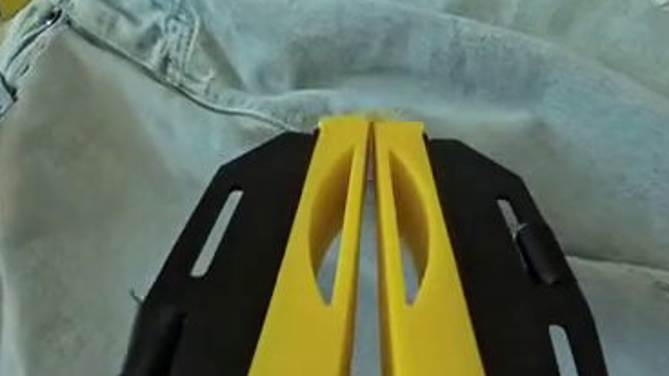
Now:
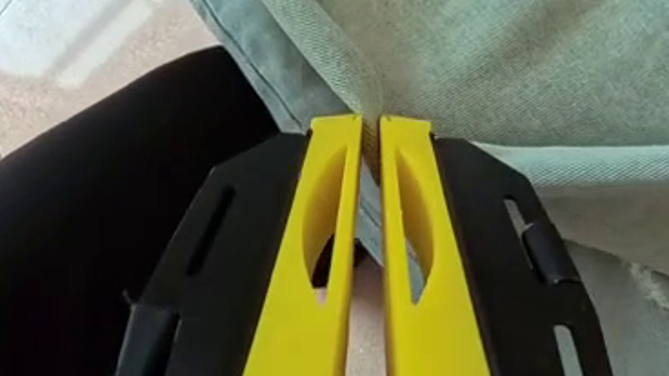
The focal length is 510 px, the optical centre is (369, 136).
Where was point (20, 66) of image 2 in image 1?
hidden
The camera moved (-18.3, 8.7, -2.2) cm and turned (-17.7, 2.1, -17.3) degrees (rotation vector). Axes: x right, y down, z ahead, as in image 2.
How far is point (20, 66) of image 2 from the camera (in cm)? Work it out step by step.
In image 1: hidden, so can't triangulate
Depth ≈ 104.4 cm
